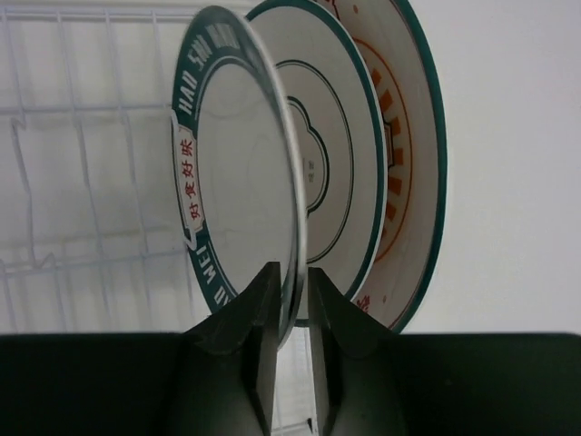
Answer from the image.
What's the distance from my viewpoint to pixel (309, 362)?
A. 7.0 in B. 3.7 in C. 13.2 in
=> C
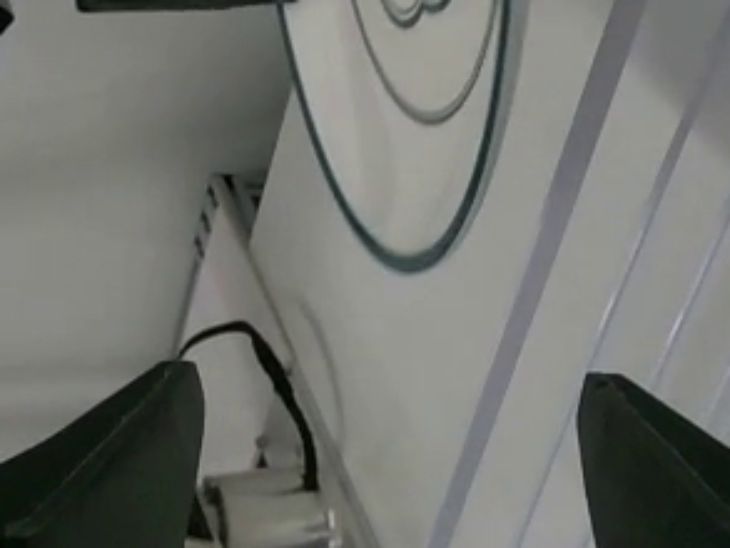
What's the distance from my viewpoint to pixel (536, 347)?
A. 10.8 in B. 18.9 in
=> B
